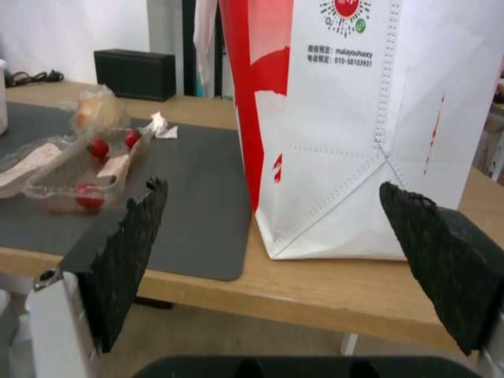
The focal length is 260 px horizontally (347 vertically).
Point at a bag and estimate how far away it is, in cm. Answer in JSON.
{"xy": [361, 93], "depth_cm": 23.3}
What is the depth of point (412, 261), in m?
0.10
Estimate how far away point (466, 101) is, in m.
0.23
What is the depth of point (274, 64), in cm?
23.8
